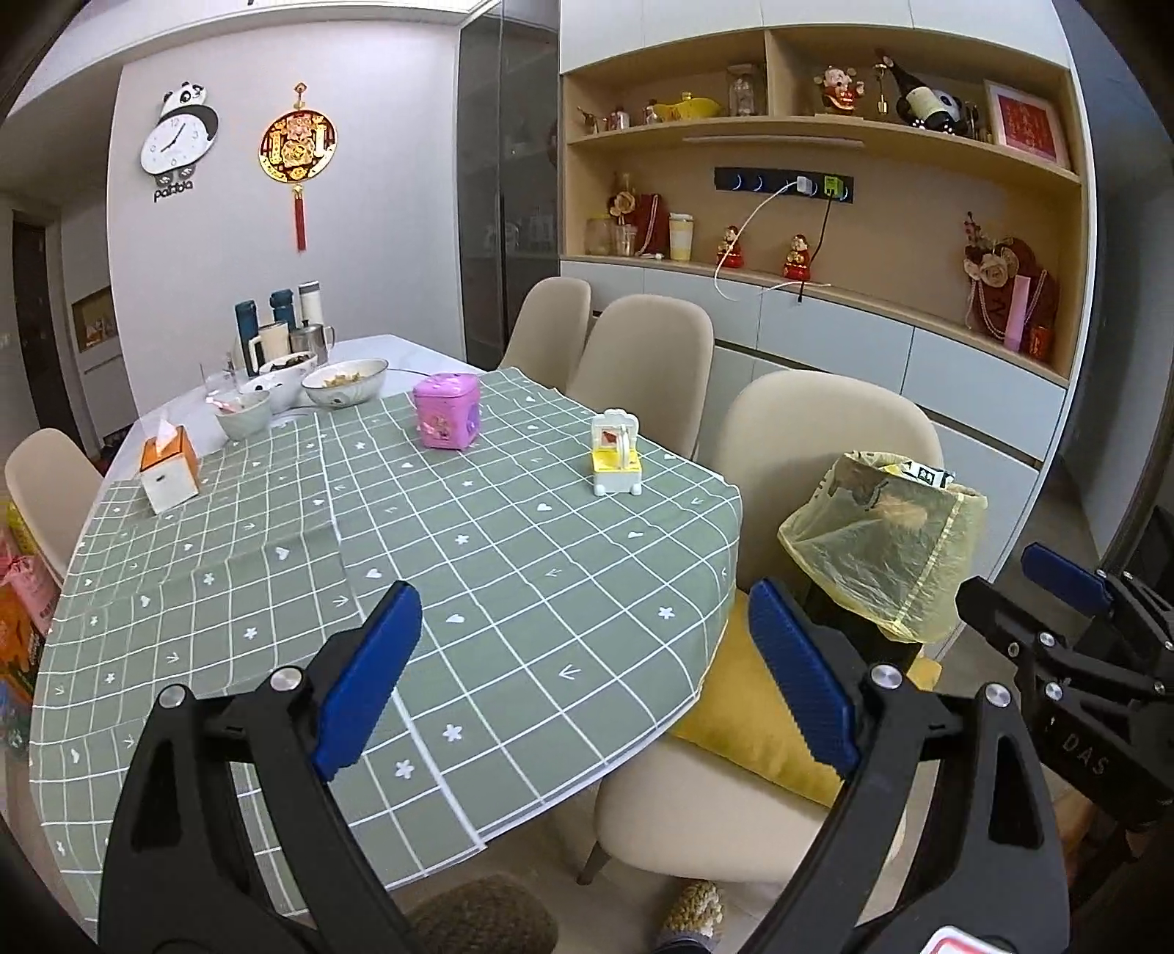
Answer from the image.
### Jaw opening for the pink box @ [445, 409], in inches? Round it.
4 inches

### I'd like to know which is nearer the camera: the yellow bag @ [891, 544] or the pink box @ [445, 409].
the yellow bag

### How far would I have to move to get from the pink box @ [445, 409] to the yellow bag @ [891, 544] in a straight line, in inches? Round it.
22 inches

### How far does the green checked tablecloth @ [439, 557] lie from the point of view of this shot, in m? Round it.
0.42 metres

